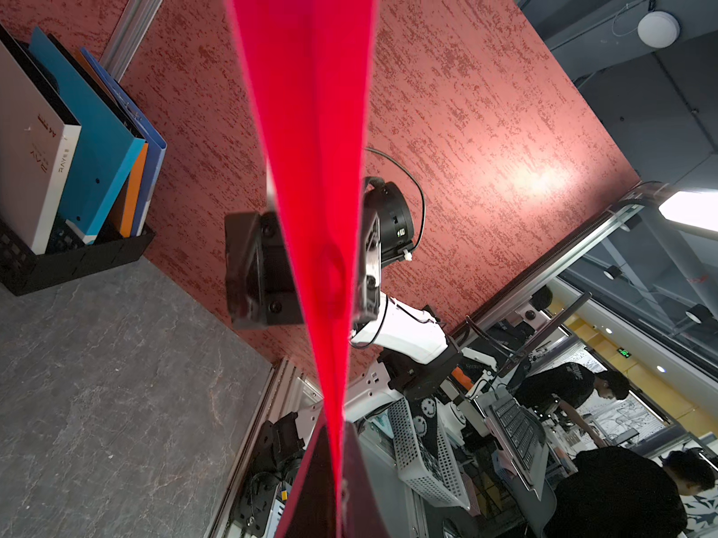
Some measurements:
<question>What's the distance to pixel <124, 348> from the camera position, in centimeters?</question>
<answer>54.6 centimeters</answer>
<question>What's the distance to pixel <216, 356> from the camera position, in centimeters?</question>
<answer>69.9 centimeters</answer>
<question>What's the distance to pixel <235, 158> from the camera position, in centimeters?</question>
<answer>70.4 centimeters</answer>
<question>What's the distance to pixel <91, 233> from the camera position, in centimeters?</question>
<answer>52.3 centimeters</answer>
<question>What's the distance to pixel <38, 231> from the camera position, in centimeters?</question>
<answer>42.9 centimeters</answer>
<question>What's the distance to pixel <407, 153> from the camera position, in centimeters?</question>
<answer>70.2 centimeters</answer>
